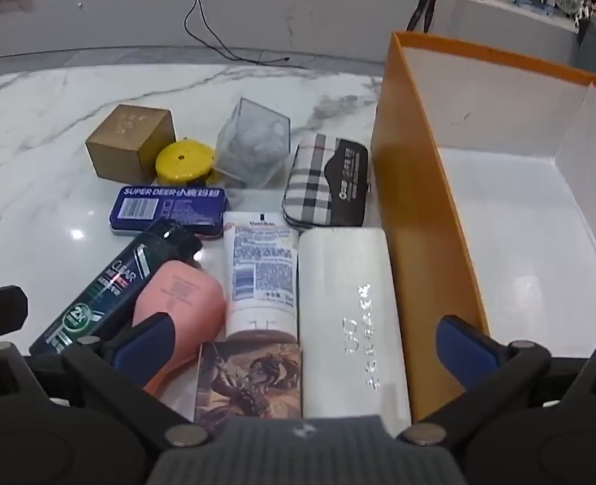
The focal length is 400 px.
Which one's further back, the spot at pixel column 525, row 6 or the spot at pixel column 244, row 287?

spot at pixel column 525, row 6

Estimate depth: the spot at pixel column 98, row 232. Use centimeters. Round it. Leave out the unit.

29

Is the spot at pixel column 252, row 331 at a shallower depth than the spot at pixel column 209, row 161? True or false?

True

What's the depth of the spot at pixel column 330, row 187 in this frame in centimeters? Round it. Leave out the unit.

27

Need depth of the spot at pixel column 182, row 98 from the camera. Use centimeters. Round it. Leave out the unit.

41

